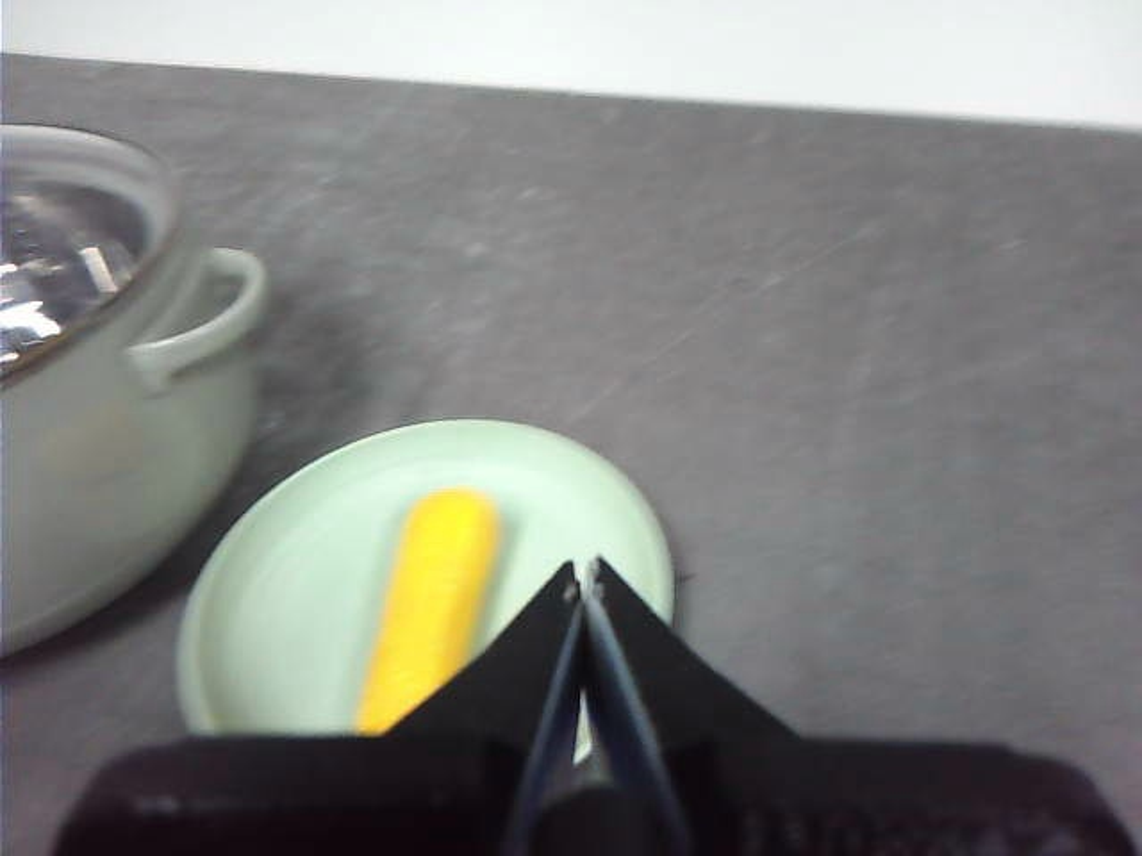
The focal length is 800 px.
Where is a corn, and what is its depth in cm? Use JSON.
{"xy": [432, 598], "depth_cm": 32.2}
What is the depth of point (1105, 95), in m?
0.687
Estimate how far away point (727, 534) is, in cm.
39.3
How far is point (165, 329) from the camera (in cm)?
32.0
